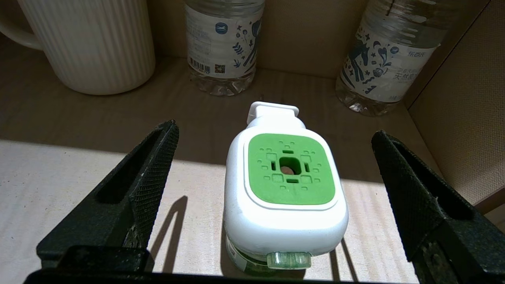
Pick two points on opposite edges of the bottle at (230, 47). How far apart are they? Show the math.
True size ≈ 6.6 cm
Edges: (187, 47), (257, 47)
Size in the image = 257 − 187 = 70 px
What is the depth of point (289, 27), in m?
0.271
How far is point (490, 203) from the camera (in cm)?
19.0
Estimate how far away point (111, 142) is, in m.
0.212
